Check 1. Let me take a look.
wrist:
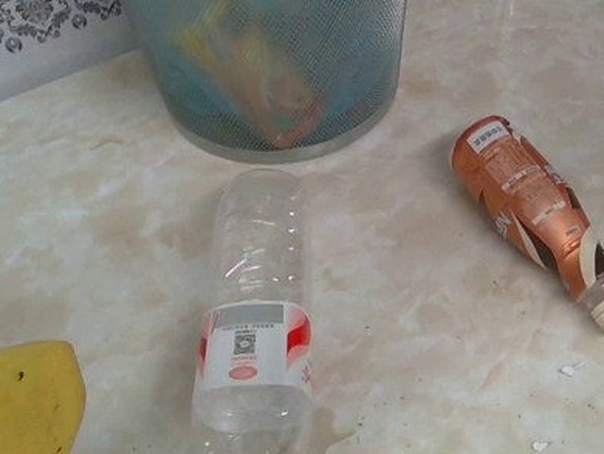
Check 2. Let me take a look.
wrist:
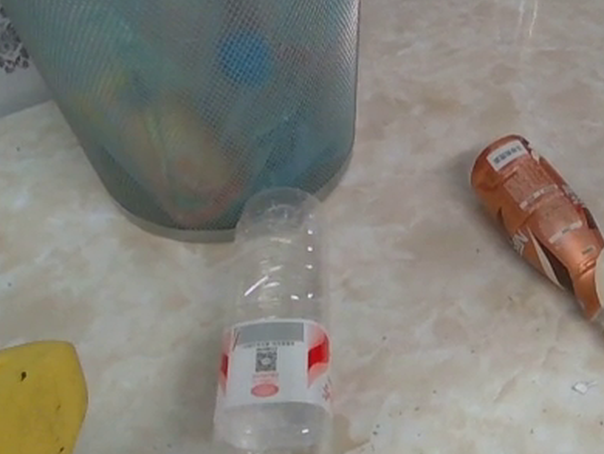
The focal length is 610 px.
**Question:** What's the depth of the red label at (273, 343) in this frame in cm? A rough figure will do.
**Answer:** 33 centimetres.

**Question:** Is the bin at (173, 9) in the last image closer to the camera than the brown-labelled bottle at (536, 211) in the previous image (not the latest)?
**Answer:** Yes.

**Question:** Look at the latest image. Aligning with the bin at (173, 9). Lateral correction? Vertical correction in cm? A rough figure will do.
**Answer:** 10 centimetres to the left / 0 centimetres up.

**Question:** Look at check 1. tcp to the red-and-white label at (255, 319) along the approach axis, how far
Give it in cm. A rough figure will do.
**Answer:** 19 centimetres.

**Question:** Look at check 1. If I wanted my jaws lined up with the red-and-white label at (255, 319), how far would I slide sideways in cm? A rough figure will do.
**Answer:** 7 centimetres to the left.

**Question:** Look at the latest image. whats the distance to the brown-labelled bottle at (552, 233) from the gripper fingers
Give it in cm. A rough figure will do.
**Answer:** 33 centimetres.

